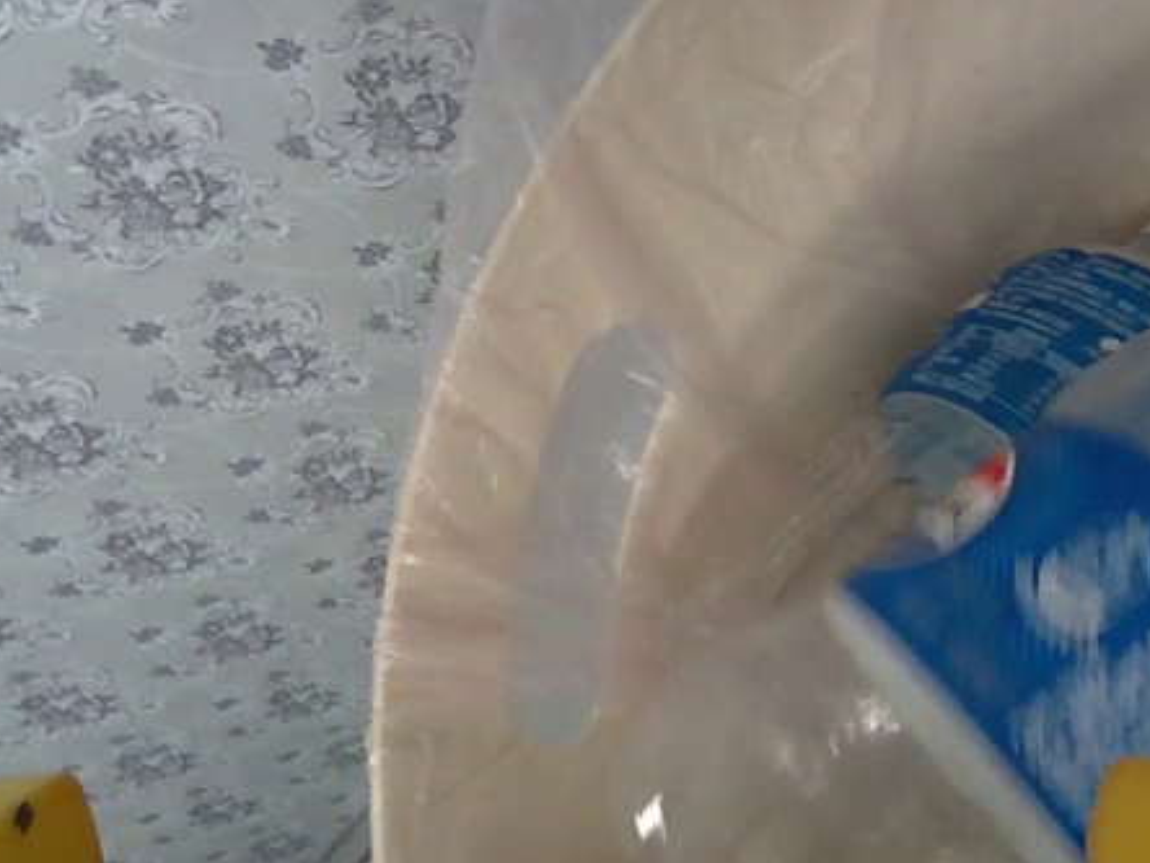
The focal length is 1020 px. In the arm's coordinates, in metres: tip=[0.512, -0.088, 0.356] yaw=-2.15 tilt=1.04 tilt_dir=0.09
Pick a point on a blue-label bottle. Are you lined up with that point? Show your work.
Blue-label bottle: at (1099, 615)
Where the gripper would land if lowered vertically: (988, 782)
Gap right in the image ≈ 0.016 m
Gap up in the image ≈ 0.023 m
Image right, in the arm's axes = (cos(yaw), sin(yaw)) = (cos(-2.15), sin(-2.15)) = (-0.547, -0.837)
Image up, in the arm's axes = (-sin(yaw), cos(yaw)) = (0.837, -0.547)
Move = gap right × image right + gap up × image up = 0.016 × (-0.547, -0.837) + 0.023 × (0.837, -0.547) = (0.010, -0.026) m
Target = tip + move = (0.512, -0.088) + (0.010, -0.026) = (0.522, -0.114) m
Length of the move = √(0.010² + (-0.026)²) = 0.028 m
Lined up (within 0.02 m)? 0.028 ≥ 0.02, so no
